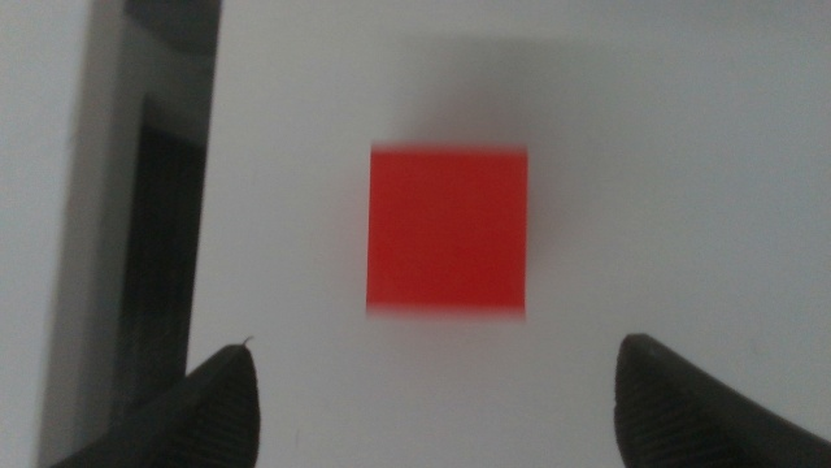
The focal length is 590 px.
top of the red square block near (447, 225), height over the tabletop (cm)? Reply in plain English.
It reaches 5.9 centimetres.
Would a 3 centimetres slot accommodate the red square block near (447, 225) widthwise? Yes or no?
no
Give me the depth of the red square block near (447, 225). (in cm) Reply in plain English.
The red square block near (447, 225) sits about 18.4 centimetres away.
